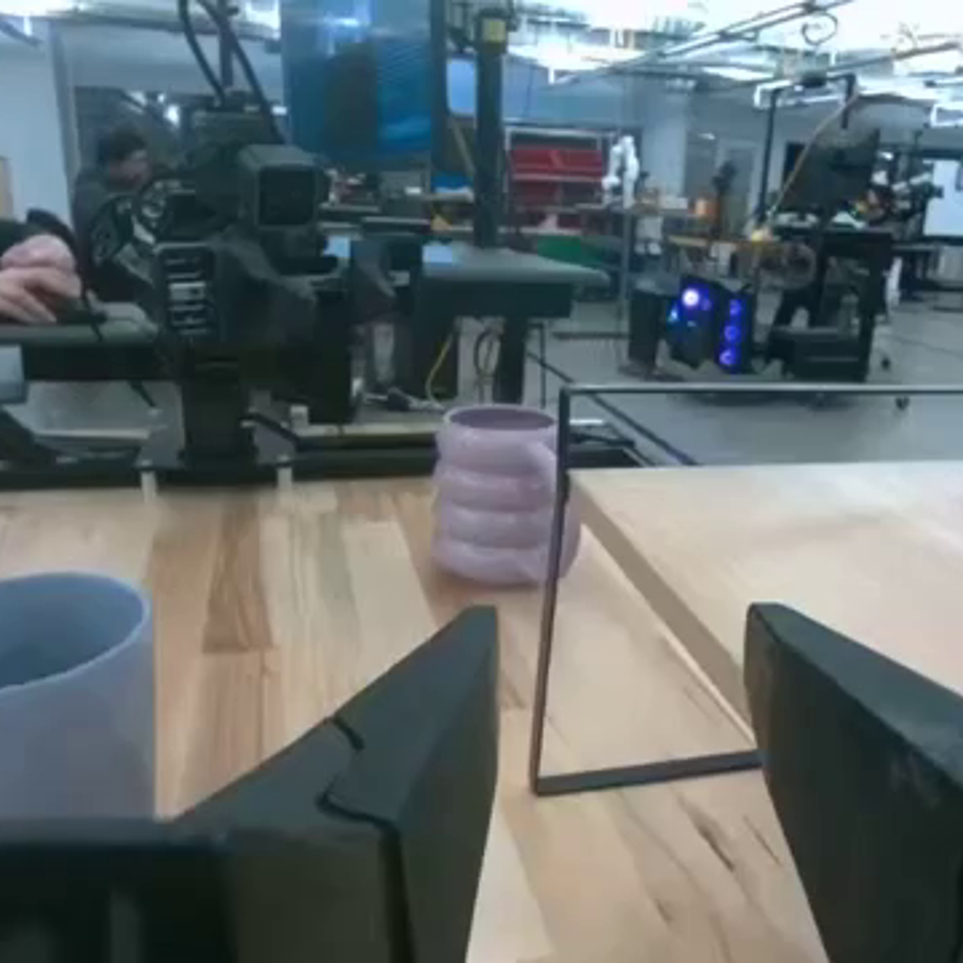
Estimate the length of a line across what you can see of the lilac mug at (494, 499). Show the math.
True size ≈ 12.4 cm
Edge pixels: (494, 405), (494, 584)
Apparent size = 584 - 405 = 179 px
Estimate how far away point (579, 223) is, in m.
5.368
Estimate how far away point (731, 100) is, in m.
5.332
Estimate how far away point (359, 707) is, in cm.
7.7
